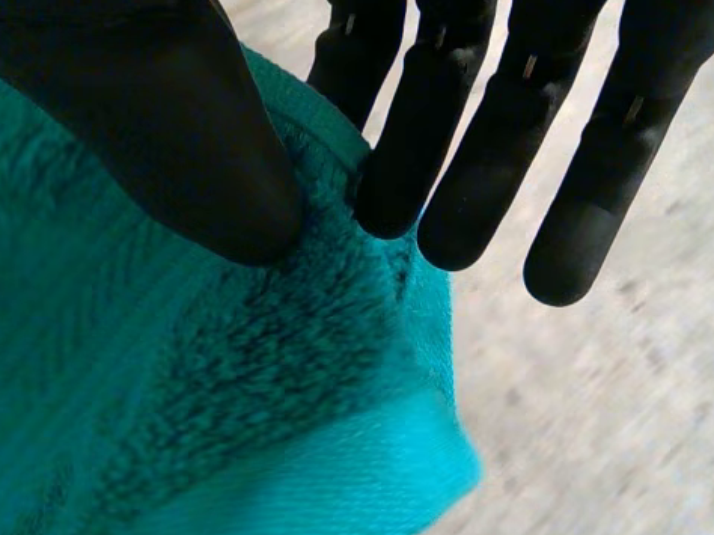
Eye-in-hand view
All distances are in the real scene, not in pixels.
Point column 579, row 534 and point column 648, row 353 are 20 cm apart.
Looking through the camera, point column 579, row 534 is about 53 cm away.
The z-distance from the camera to point column 677, row 204 is 69 cm.
As far as I can tell, point column 595, row 336 is 60 cm from the camera.
The actual distance between point column 624, row 498 and point column 595, row 336 is close to 16 cm.
The distance between the lens and point column 481, row 359 is 56 cm.
